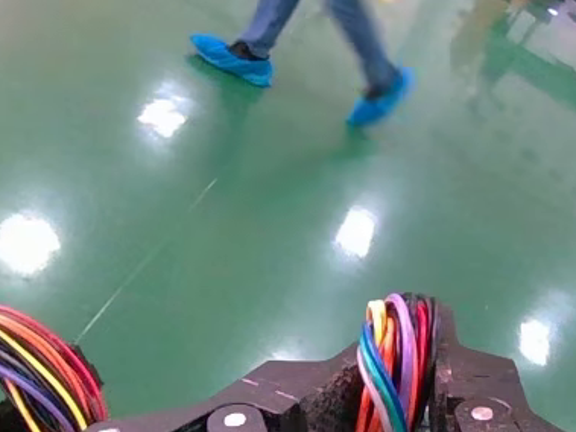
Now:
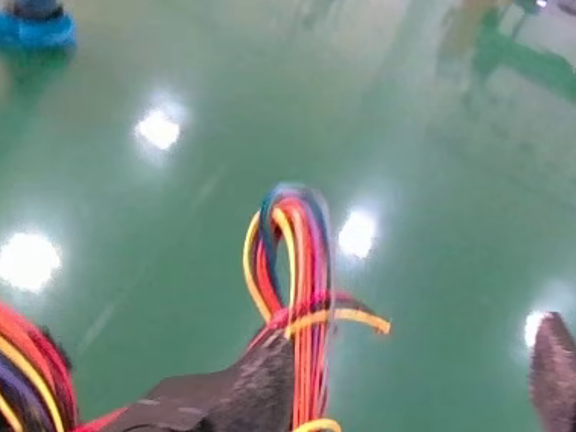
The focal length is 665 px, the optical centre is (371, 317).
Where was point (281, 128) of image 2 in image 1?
[288, 124]
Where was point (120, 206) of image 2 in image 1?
[123, 194]
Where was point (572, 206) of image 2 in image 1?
[573, 216]
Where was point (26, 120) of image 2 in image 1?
[32, 103]
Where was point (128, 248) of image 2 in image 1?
[128, 237]
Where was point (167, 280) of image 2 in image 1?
[167, 271]
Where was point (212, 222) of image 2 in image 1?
[213, 215]
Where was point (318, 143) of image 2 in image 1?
[323, 141]
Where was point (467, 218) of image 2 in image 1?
[469, 223]
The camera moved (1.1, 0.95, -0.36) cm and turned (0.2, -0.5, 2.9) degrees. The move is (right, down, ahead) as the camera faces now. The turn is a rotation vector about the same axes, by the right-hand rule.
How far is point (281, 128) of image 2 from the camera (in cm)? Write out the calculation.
Same point in image 1: (288, 124)
Lens distortion: small
Without the rotation = (288, 124) rotated by (-0.2, 0.5, -2.9) degrees = (284, 131)
Parallax in x = 284 - 281 = 3 px, too small to triangulate
Depth: about 224.4 cm
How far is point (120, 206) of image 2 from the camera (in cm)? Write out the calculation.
Same point in image 1: (123, 194)
Lens distortion: small
Without the rotation = (123, 194) rotated by (-0.2, 0.5, -2.9) degrees = (124, 209)
Parallax in x = 124 - 120 = 4 px, too small to triangulate
Depth: about 170.7 cm
